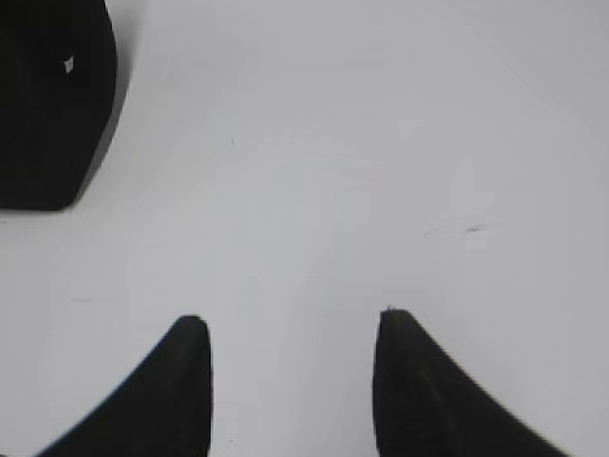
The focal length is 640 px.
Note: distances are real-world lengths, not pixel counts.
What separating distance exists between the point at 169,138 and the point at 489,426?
35.2 cm

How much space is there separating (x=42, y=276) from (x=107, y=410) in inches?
11.71

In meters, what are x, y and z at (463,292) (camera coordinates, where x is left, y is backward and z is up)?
(-0.086, -0.345, -0.034)

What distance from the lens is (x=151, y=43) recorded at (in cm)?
45.1

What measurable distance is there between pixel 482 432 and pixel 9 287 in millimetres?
330

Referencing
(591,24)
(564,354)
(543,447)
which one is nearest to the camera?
(543,447)

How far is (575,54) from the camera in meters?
0.437

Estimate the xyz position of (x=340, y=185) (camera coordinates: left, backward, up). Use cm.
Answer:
(-2.2, -38.4, 2.6)

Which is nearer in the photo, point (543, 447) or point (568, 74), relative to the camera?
point (543, 447)

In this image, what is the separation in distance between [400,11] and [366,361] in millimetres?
267

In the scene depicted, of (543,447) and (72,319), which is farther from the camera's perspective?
(72,319)

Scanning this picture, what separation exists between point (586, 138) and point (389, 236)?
0.143 meters

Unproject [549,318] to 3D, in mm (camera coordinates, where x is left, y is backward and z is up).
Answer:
(-128, -335, -47)

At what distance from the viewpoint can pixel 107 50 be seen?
1.246 ft

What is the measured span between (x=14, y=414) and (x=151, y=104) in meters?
0.206

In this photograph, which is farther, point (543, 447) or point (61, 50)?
point (61, 50)

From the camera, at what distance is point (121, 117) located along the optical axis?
1.364 ft

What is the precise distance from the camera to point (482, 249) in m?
0.358

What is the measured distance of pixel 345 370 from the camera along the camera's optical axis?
0.324 m

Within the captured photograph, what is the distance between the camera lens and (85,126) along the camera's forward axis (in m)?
0.380

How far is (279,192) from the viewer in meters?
0.382

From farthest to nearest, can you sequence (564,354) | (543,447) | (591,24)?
(591,24), (564,354), (543,447)

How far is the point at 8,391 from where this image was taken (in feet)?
1.060
